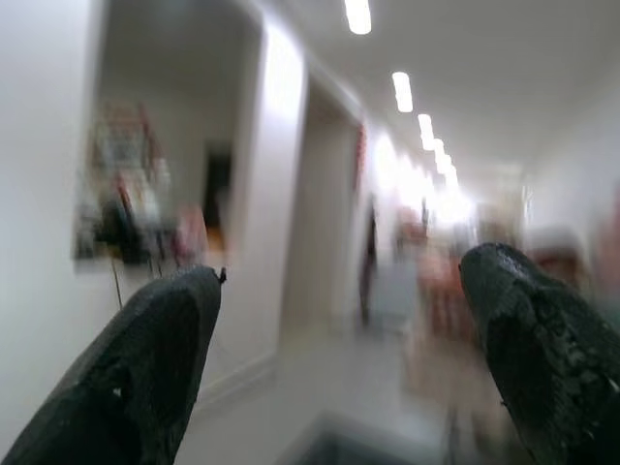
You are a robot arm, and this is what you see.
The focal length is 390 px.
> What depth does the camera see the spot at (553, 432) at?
That's 0.066 m.
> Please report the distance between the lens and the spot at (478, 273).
The depth is 0.091 m.
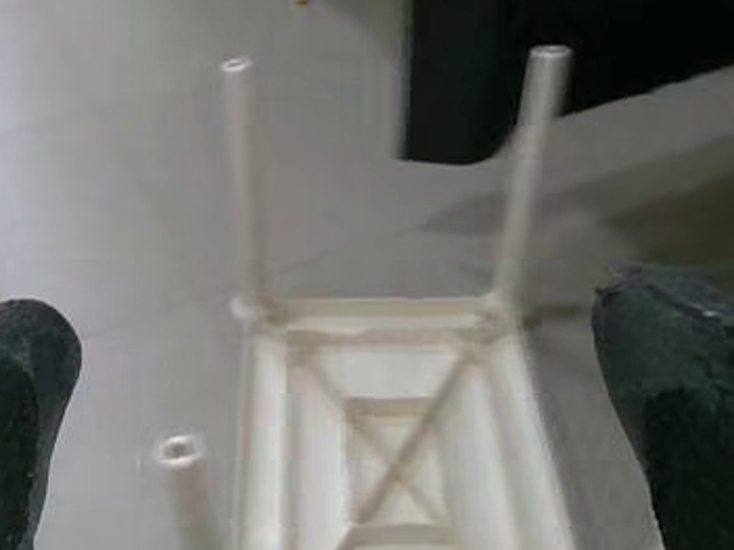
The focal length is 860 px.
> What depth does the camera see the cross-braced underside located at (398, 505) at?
That's 0.941 m.
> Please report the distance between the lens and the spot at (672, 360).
The depth is 0.087 m.
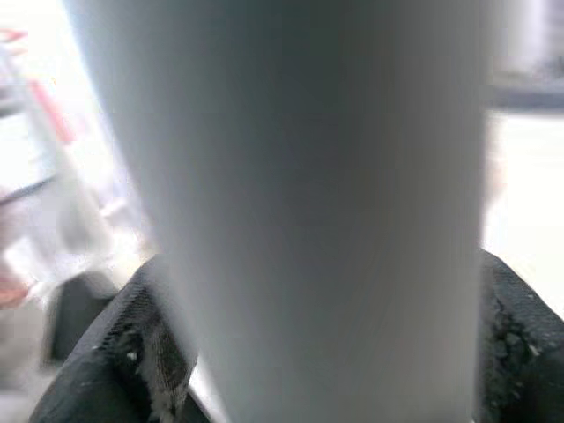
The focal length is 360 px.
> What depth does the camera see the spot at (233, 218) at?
That's 0.052 m.
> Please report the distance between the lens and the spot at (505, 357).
The depth is 0.063 m.
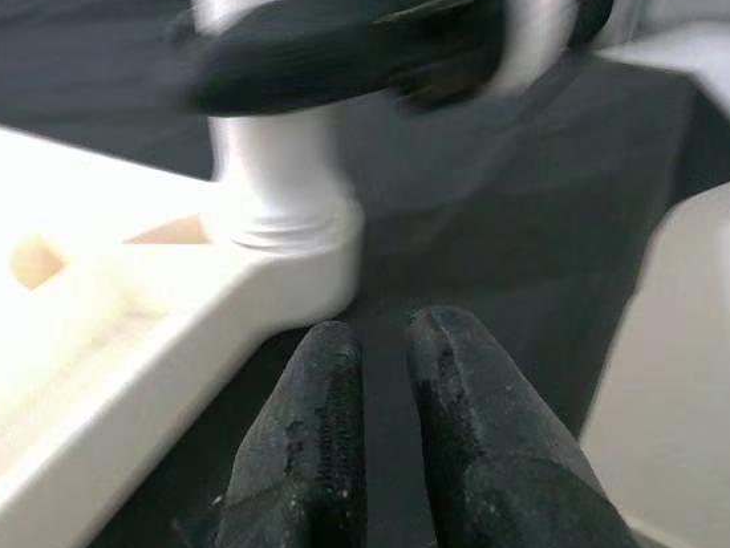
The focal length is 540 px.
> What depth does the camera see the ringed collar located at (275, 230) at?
That's 0.204 m.
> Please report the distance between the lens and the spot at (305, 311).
The depth is 0.216 m.
